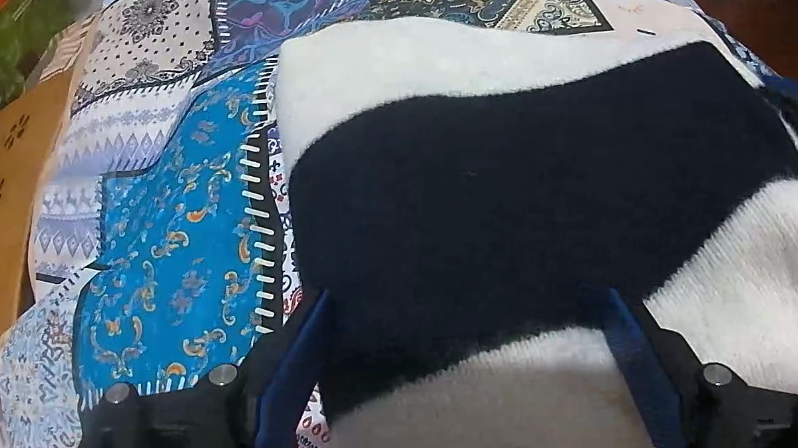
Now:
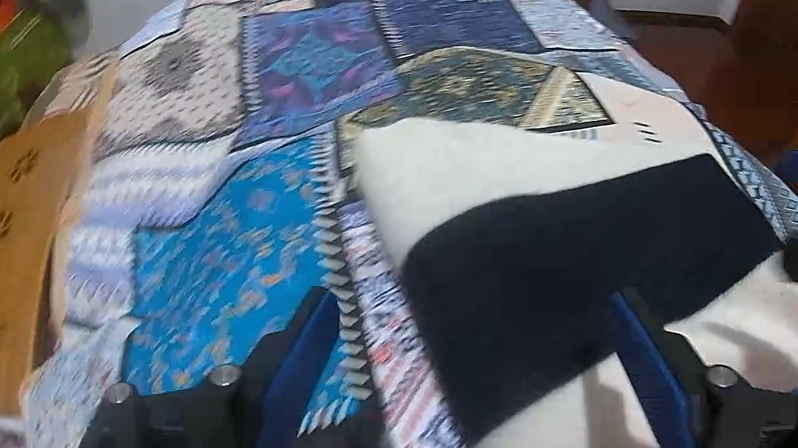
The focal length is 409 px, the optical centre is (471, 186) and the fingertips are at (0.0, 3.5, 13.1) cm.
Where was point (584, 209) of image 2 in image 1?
[526, 108]
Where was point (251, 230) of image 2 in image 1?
[192, 164]
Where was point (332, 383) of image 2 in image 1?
[245, 334]
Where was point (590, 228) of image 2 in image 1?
[528, 132]
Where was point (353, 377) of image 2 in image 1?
[264, 326]
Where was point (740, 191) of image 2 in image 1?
[746, 83]
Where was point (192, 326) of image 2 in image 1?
[123, 272]
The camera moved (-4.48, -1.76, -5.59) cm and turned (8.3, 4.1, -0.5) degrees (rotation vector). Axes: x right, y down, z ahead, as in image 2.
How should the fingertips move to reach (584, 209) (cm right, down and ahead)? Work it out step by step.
In image 1: (526, 108)
Lens distortion: small
Corrected for the turn = (526, 108) rotated by (-8.3, -4.1, 0.5) degrees = (496, 169)
Shift in x = 496 - 584 = -88 px
Pixels from centre = 496 - 471 = 25 px
Depth = (focal length · move right - pixels from centre · move ahead) / shift = (409 · (-4.48) - 25 · (-5.59)) / (-88) = (-1832.32 - (-139.75)) / (-88) = -1692.57 / (-88) = 19.2 cm
Right of the camera ≈ 5.5 cm
Down from the camera ≈ 1.1 cm
Offset = (right, down, depth) - fingertips = (5.5, 1.1, 19.2) - (0.0, 3.5, 13.1) = (5.5, -2.4, 6.1) cm
Between the fingers? no
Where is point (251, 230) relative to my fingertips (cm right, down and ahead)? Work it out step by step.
In image 1: (192, 164)
Lens distortion: too large to triangulate
Depth ≈ 27.7 cm
Right of the camera ≈ -16.6 cm
Down from the camera ≈ 3.3 cm
Offset = (right, down, depth) - fingertips = (-16.6, 3.3, 27.7) - (0.0, 3.5, 13.1) = (-16.6, -0.2, 14.6) cm
Between the fingers? no
